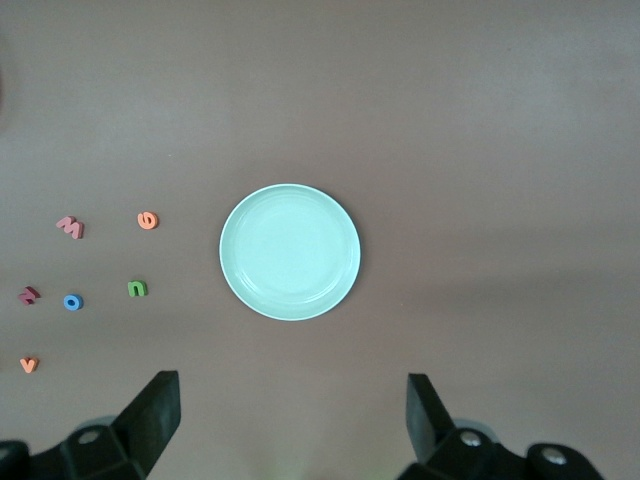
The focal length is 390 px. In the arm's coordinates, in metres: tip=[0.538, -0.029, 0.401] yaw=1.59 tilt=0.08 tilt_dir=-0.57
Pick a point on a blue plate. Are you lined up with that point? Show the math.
Blue plate: at (290, 244)
Going straight down, the gripper lands at: (324, 232)
Gap right in the picture ≈ -0.049 m
Gap up in the picture ≈ -0.019 m
Picture right, in the arm's axes = (cos(yaw), sin(yaw)) = (cos(1.59), sin(1.59)) = (-0.019, 1.000)
Picture up, in the arm's axes = (-sin(yaw), cos(yaw)) = (-1.000, -0.019)
Move = gap right · picture right + gap up · picture up = -0.049 · (-0.019, 1.000) + (-0.019) · (-1.000, -0.019) = (0.020, -0.049) m
Target = tip + move = (0.538, -0.029) + (0.020, -0.049) = (0.558, -0.078) m
Distance to move = √(0.020² + (-0.049)²) = 0.053 m
Lined up (within 0.02 m)? 0.053 ≥ 0.02, so no
